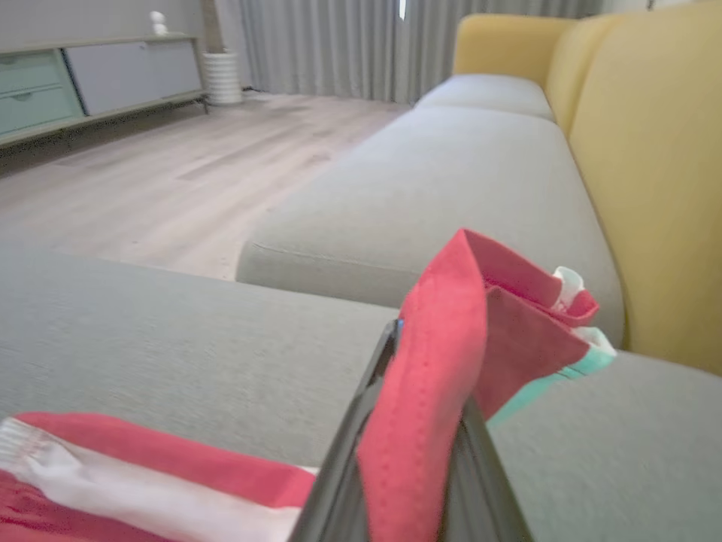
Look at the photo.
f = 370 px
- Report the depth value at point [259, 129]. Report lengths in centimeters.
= 254.2
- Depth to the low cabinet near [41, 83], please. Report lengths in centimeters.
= 191.5
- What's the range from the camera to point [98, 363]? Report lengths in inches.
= 11.6
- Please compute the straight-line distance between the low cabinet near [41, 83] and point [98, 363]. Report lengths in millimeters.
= 2269
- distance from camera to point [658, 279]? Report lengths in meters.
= 0.408
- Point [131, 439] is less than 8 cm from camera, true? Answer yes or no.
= No
